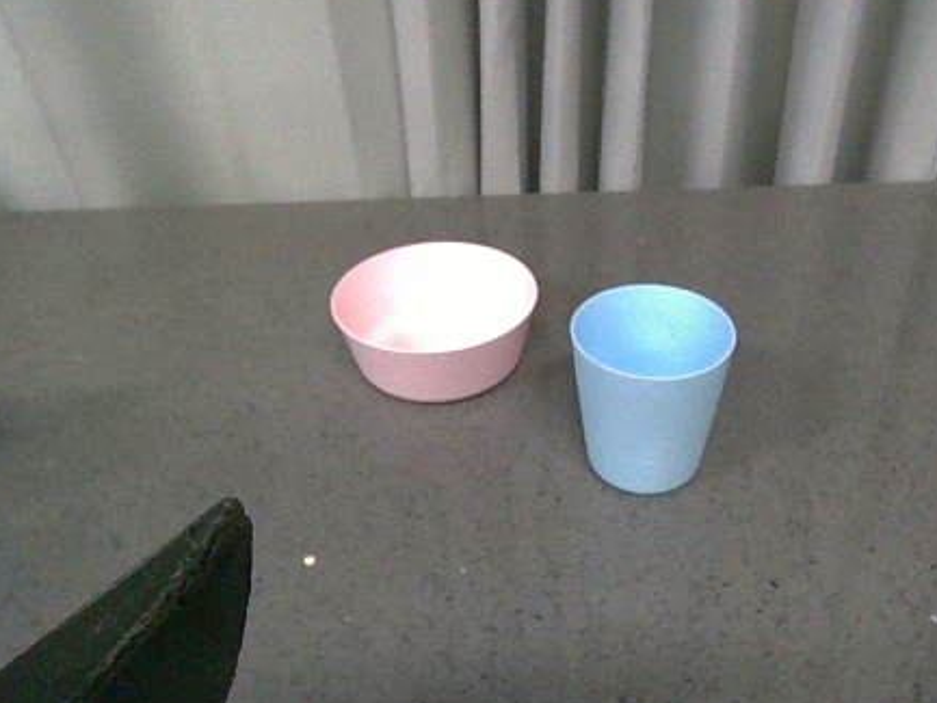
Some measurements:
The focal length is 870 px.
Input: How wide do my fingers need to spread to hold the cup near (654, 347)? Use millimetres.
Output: Just about 68 mm.
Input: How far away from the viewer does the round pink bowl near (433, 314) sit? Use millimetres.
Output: It's roughly 561 mm from the lens.
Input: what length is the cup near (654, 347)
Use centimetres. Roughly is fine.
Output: 10 cm or so.
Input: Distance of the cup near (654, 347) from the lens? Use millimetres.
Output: It's about 448 mm away.
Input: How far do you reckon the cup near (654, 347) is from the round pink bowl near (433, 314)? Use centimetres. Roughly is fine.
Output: They're about 17 cm apart.
